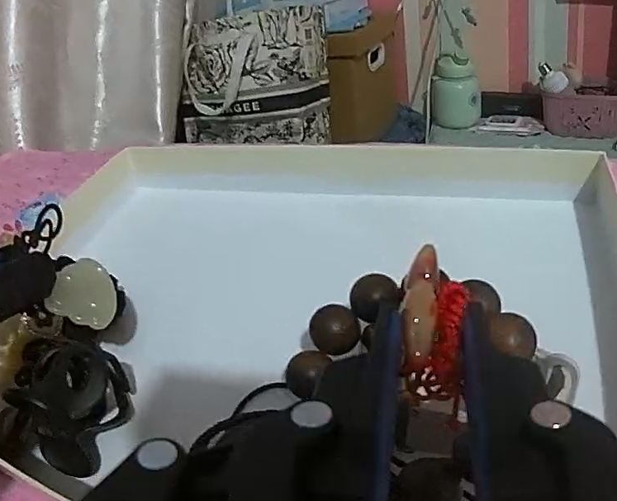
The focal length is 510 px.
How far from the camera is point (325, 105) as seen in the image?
2.896ft

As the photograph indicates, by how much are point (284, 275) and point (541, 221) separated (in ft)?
0.48

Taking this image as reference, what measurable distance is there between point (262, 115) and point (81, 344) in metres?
0.69

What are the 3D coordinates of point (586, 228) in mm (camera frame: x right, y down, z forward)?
(150, -10, 248)

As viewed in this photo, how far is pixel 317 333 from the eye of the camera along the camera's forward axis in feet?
0.62

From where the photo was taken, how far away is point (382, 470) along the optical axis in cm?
7.2

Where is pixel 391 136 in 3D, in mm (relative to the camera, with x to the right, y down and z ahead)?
(188, -260, 1131)

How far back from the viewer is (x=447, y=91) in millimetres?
1068

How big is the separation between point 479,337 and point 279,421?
0.151 ft

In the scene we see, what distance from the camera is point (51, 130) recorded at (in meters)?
0.64

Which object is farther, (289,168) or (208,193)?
(208,193)

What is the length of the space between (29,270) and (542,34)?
1.12m

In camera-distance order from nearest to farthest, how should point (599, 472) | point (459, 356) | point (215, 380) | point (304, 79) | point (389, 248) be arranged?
point (599, 472)
point (459, 356)
point (215, 380)
point (389, 248)
point (304, 79)

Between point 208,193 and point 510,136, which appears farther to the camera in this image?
point 510,136

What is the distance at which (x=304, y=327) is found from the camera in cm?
23.8

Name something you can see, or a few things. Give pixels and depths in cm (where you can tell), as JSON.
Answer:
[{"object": "pale jade pendant", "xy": [88, 296], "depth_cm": 22.5}, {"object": "brown bead bracelet", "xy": [336, 329]}]

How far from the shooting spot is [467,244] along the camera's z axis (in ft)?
0.86

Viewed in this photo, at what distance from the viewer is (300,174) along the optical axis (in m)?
0.33
